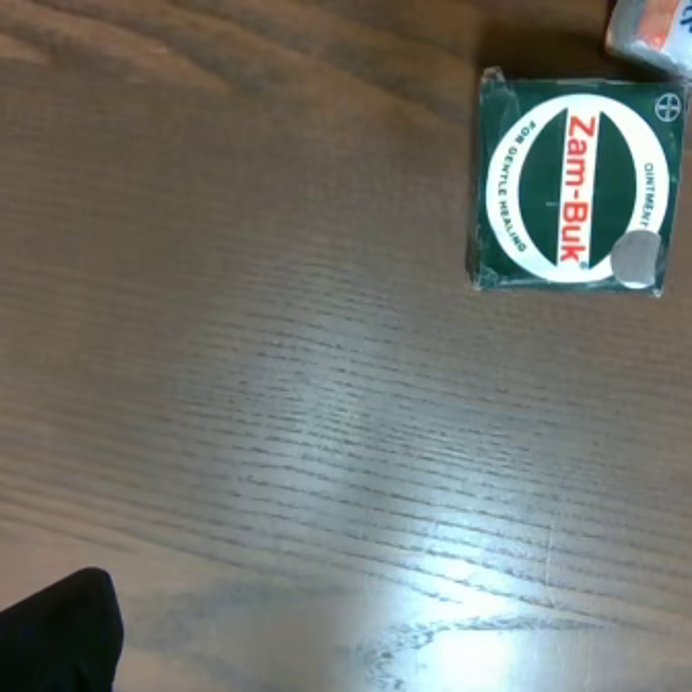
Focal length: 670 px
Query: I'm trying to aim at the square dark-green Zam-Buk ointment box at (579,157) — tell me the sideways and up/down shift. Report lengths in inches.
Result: right by 1.7 inches / up by 1.7 inches
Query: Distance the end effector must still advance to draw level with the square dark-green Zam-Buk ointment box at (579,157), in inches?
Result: 5.4 inches
